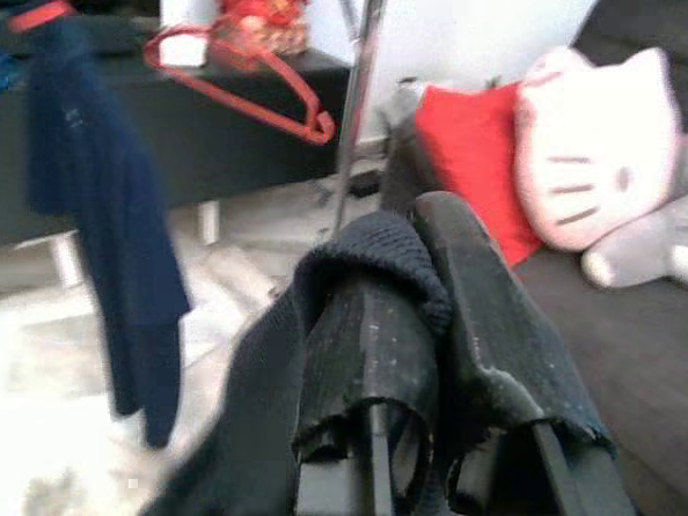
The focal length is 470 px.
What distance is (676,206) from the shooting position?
0.815m

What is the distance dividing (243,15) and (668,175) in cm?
105.4

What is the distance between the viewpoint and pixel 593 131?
0.773 meters

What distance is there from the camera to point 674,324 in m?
0.774

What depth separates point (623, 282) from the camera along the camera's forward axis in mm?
806

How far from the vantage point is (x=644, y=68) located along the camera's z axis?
2.945 ft

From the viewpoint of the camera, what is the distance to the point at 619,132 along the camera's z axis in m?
0.784

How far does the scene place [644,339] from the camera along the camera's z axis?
30.58 inches

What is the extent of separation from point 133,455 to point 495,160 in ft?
2.923

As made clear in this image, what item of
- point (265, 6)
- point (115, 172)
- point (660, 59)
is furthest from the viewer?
point (265, 6)

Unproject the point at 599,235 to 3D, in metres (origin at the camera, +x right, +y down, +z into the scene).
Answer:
(0.444, -0.039, 0.813)

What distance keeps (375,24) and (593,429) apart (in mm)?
793

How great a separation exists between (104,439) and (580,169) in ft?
3.314

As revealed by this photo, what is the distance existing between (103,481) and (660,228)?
1089mm

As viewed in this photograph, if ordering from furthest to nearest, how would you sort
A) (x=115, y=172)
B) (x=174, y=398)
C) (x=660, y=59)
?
(x=660, y=59)
(x=174, y=398)
(x=115, y=172)

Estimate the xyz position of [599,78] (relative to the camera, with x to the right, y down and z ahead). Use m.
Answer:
(0.435, -0.307, 0.793)

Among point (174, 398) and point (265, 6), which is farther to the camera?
point (265, 6)

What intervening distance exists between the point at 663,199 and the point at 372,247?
98.2 centimetres

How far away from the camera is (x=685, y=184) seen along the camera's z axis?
0.896 m

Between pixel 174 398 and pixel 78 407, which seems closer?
pixel 174 398

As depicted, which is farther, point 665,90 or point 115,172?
point 665,90

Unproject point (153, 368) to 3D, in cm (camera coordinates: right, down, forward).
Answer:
(-28.7, 16.6, 70.4)

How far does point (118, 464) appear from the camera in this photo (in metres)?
0.888
